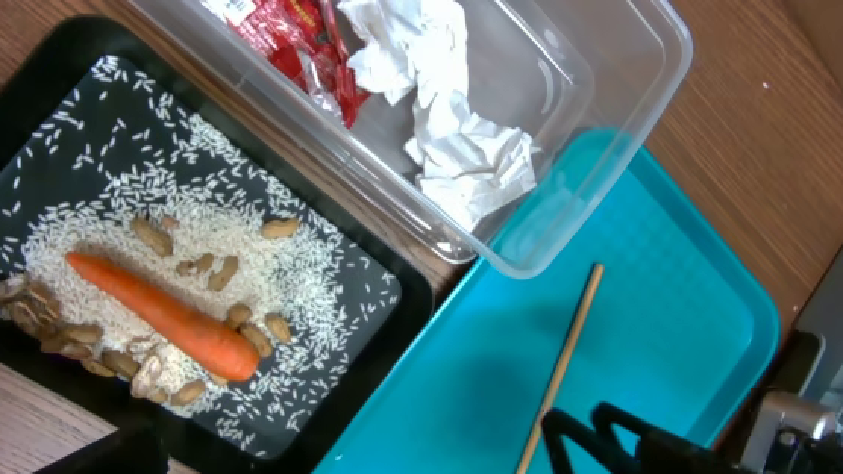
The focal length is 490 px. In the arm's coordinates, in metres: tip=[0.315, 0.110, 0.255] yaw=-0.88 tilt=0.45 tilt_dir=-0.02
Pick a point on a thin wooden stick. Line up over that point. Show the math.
Thin wooden stick: at (554, 385)
Spot straight below the gripper: (287, 279)
Offset right in the image: about 0.216 m
Offset up in the image: about -0.097 m
Image right, in the arm's axes = (cos(yaw), sin(yaw)) = (cos(-0.88), sin(-0.88)) = (0.637, -0.771)
Image up, in the arm's axes = (-sin(yaw), cos(yaw)) = (0.771, 0.637)
Move = offset right * image right + offset up * image up = 0.216 * (0.637, -0.771) + (-0.097) * (0.771, 0.637) = (0.063, -0.228) m
Goal = tip + move = (0.315, 0.110) + (0.063, -0.228) = (0.378, -0.118) m
Distance to move = sqrt(0.063^2 + (-0.228)^2) = 0.237 m
Lined up before the move (within 0.02 m)? 0.237 >= 0.02, so no
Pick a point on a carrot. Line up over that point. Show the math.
Carrot: at (162, 309)
Spot straight below the gripper: (287, 279)
Offset right in the image: about -0.078 m
Offset up in the image: about -0.014 m
Image right, in the arm's axes = (cos(yaw), sin(yaw)) = (cos(-0.88), sin(-0.88)) = (0.637, -0.771)
Image up, in the arm's axes = (-sin(yaw), cos(yaw)) = (0.771, 0.637)
Move = offset right * image right + offset up * image up = -0.078 * (0.637, -0.771) + (-0.014) * (0.771, 0.637) = (-0.060, 0.051) m
Goal = tip + move = (0.315, 0.110) + (-0.060, 0.051) = (0.255, 0.161) m
Distance to move = sqrt((-0.060)^2 + 0.051^2) = 0.079 m
Lined up before the move (within 0.02 m)? 0.079 >= 0.02, so no
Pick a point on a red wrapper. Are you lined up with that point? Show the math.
Red wrapper: at (299, 37)
Spot straight below the gripper: (287, 279)
Offset right in the image: about 0.009 m
Offset up in the image: about 0.155 m
Image right, in the arm's axes = (cos(yaw), sin(yaw)) = (cos(-0.88), sin(-0.88)) = (0.637, -0.771)
Image up, in the arm's axes = (-sin(yaw), cos(yaw)) = (0.771, 0.637)
Move = offset right * image right + offset up * image up = 0.009 * (0.637, -0.771) + 0.155 * (0.771, 0.637) = (0.125, 0.092) m
Goal = tip + move = (0.315, 0.110) + (0.125, 0.092) = (0.440, 0.202) m
Distance to move = sqrt(0.125^2 + 0.092^2) = 0.155 m
Lined up (within 0.02 m)? 0.155 >= 0.02, so no
